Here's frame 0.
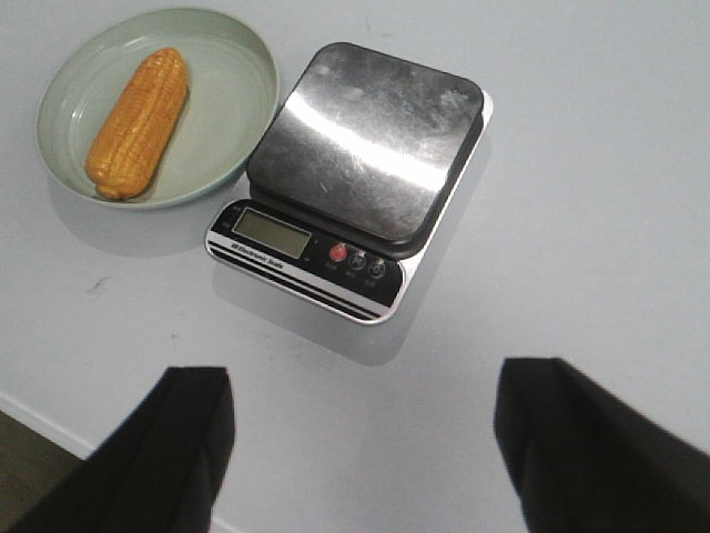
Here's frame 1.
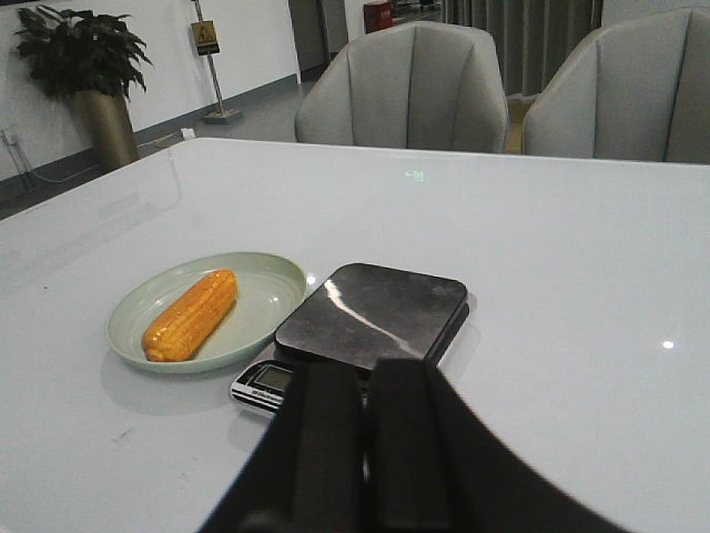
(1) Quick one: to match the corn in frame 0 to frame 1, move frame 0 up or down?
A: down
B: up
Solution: A
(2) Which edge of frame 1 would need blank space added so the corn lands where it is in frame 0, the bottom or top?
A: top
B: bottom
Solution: B
